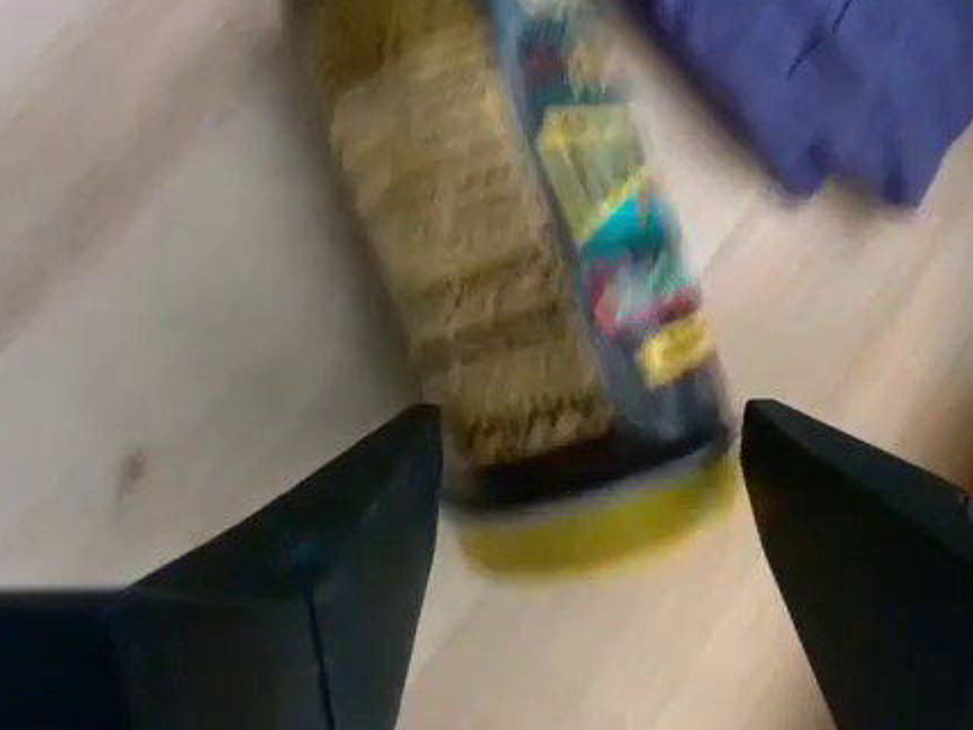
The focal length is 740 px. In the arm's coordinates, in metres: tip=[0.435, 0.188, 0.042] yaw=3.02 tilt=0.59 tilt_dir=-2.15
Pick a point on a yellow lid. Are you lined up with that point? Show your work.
Yellow lid: pixel (599, 524)
Spot straight below the gripper: (587, 445)
Offset right in the image ≈ -0.001 m
Offset up in the image ≈ -0.010 m
Image right, in the arm's axes = (cos(yaw), sin(yaw)) = (cos(3.02), sin(3.02)) = (-0.993, 0.121)
Image up, in the arm's axes = (-sin(yaw), cos(yaw)) = (-0.121, -0.993)
Move = offset right · image right + offset up · image up = -0.001 · (-0.993, 0.121) + (-0.010) · (-0.121, -0.993) = (0.002, 0.010) m
Target = tip + move = (0.435, 0.188) + (0.002, 0.010) = (0.437, 0.198) m
Distance to move = √(0.002² + 0.010²) = 0.010 m
Lined up (within 0.02 m)? 0.010 < 0.02, so yes
